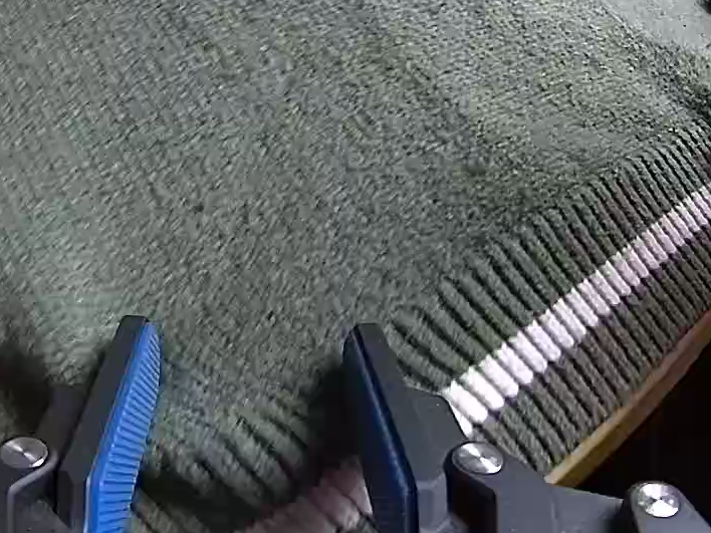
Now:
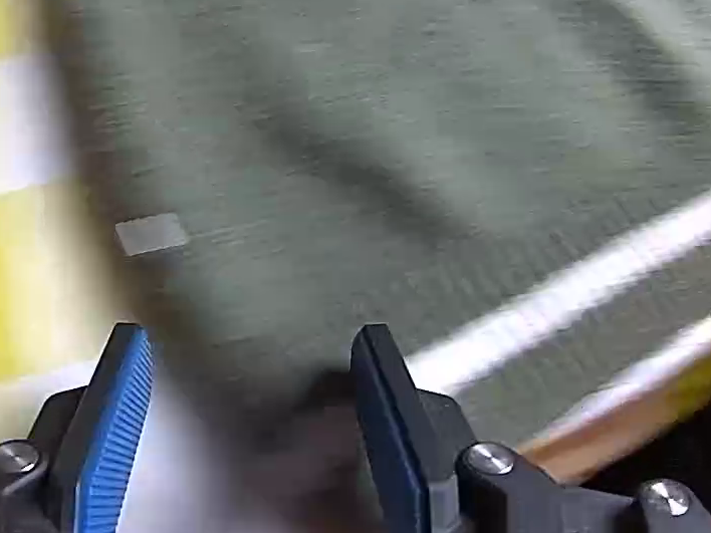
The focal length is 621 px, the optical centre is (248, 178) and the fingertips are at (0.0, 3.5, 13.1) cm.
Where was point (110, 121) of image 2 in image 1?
out of view
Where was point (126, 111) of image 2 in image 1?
out of view
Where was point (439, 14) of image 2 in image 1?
[171, 103]
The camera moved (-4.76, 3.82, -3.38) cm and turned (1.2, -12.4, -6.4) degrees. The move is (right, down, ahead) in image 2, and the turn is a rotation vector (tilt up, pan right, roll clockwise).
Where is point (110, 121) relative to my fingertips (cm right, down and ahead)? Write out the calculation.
Match in image 1: out of view, so can't triangulate
Estimated depth ≈ 15.8 cm
Right of the camera = (x − centre x) × depth ÷ focal length = (110 − 248) × 15.8 ÷ 621 = -3.5 cm
Down from the camera = (y − centre y) × depth ÷ focal length = (121 − 178) × 15.8 ÷ 621 = -1.5 cm
Offset = (right, down, depth) − fingertips = (-3.5, -1.5, 15.8) − (0.0, 3.5, 13.1) = (-3.5, -5.0, 2.7) cm
Between the fingers? no
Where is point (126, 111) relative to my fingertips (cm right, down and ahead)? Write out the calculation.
Match in image 1: out of view, so can't triangulate
Estimated depth ≈ 15.9 cm
Right of the camera = (x − centre x) × depth ÷ focal length = (126 − 248) × 15.9 ÷ 621 = -3.1 cm
Down from the camera = (y − centre y) × depth ÷ focal length = (111 − 178) × 15.9 ÷ 621 = -1.7 cm
Offset = (right, down, depth) − fingertips = (-3.1, -1.7, 15.9) − (0.0, 3.5, 13.1) = (-3.1, -5.2, 2.8) cm
Between the fingers? no
